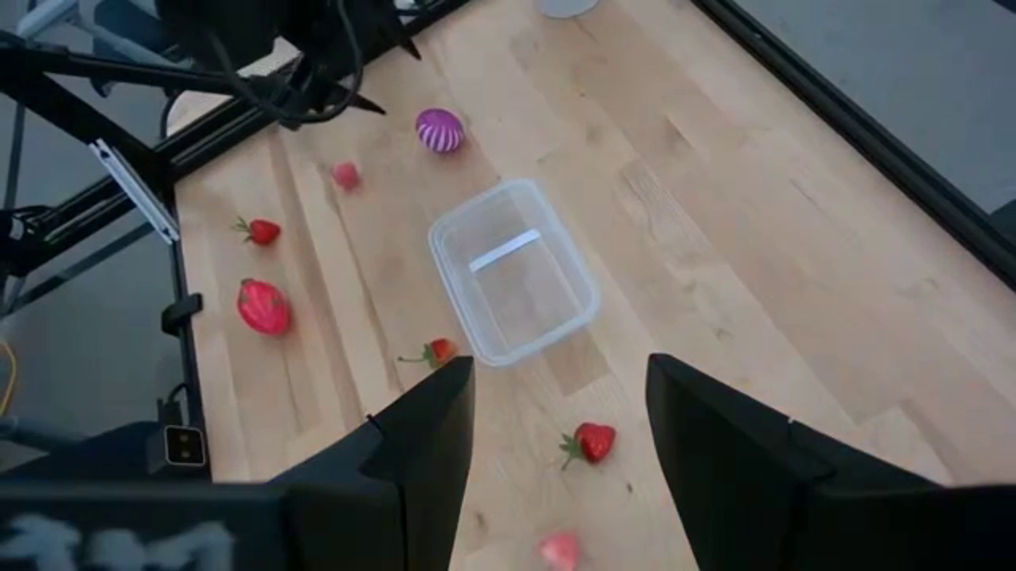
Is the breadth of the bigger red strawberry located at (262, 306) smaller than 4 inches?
yes
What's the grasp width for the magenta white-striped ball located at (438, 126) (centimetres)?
5.5 centimetres
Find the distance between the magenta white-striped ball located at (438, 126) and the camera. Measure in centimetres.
58.3 centimetres
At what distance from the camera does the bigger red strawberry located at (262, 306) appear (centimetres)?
56.0 centimetres
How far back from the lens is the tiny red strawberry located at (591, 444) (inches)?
16.4 inches
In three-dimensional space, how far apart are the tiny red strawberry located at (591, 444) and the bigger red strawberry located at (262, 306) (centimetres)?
38.3 centimetres
